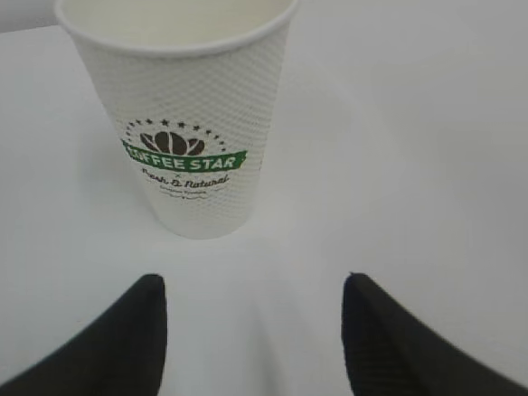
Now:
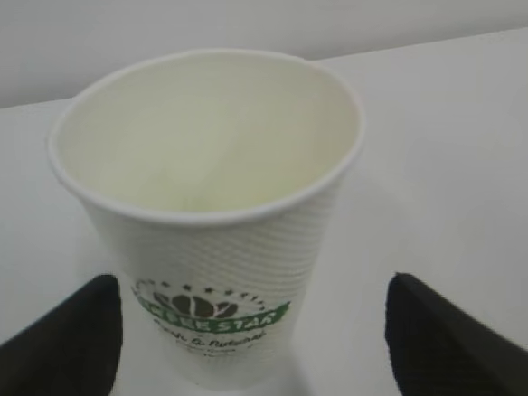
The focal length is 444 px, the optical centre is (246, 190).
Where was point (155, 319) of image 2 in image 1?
[143, 168]
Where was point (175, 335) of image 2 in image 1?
[159, 180]
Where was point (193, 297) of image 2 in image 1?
[170, 133]
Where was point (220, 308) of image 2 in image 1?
[191, 144]
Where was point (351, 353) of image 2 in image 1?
[302, 214]
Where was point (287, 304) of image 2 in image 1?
[244, 152]
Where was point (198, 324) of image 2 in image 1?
[175, 162]
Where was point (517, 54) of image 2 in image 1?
out of view
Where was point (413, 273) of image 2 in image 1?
[359, 158]
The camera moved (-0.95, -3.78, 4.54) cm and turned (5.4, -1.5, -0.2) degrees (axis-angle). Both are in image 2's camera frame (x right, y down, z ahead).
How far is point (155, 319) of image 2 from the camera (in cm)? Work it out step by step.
Same point in image 1: (143, 168)
Lens distortion: small
Corrected for the turn = (143, 168) rotated by (-5.4, 1.5, 0.2) degrees = (155, 210)
Parallax in y = 210 - 319 = -109 px
Pixels from centre = 210 - 190 = 20 px
Depth = (focal length · move down - pixels from centre · move ahead) / parallax = (444 · (-3.78) - 20 · 4.54) / (-109) = (-1678.32 - 90.8) / (-109) = -1769.12 / (-109) = 16.2 cm
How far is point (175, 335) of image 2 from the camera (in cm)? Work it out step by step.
Same point in image 1: (159, 180)
Lens distortion: small
Corrected for the turn = (159, 180) rotated by (-5.4, 1.5, 0.2) degrees = (171, 222)
Parallax in y = 222 - 335 = -113 px
Pixels from centre = 222 - 190 = 32 px
Depth = (focal length · move down - pixels from centre · move ahead) / parallax = (444 · (-3.78) - 32 · 4.54) / (-113) = (-1678.32 - 145.28) / (-113) = -1823.6 / (-113) = 16.1 cm
